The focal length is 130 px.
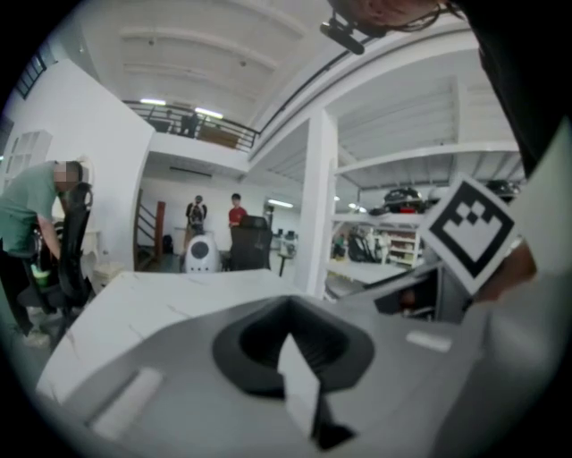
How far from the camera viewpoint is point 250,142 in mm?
3292

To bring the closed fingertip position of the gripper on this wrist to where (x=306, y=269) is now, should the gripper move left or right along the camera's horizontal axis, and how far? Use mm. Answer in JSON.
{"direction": "right", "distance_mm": 161}

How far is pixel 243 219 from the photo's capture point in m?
1.527

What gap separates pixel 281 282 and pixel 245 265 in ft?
3.118

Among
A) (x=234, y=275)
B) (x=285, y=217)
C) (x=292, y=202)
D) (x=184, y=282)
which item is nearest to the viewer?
(x=184, y=282)

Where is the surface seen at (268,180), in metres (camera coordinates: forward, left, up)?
(4.149, 0.594, 1.577)

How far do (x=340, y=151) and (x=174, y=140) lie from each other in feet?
11.376

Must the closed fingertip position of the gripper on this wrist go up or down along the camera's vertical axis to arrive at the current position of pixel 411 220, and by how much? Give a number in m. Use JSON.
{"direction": "up", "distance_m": 0.105}

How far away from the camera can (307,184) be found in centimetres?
126.9

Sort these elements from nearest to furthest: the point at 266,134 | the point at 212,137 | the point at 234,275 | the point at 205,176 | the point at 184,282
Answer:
the point at 184,282 < the point at 234,275 < the point at 266,134 < the point at 212,137 < the point at 205,176

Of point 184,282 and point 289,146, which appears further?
point 289,146

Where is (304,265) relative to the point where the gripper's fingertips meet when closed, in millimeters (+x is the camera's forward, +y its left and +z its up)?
(1080, -148, -272)

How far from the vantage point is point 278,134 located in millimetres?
1938

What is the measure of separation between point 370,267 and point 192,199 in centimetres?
448.1

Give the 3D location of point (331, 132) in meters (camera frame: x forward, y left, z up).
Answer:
(1.215, -0.468, 1.028)

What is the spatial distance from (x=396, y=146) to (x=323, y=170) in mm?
1861

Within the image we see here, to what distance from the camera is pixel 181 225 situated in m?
3.343

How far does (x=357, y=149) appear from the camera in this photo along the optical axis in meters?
2.132

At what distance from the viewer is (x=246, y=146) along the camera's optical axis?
3.152m

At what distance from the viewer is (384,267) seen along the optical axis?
109.0 centimetres

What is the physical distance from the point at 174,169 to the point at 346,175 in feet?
12.836

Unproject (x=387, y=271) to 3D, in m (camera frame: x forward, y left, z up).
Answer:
(0.966, -0.856, -0.360)

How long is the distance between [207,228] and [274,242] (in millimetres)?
3681

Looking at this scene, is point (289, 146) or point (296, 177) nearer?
point (289, 146)

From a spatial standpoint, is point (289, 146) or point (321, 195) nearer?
point (321, 195)

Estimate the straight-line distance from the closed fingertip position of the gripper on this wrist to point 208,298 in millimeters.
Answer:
402

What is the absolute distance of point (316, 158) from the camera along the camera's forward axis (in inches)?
46.49
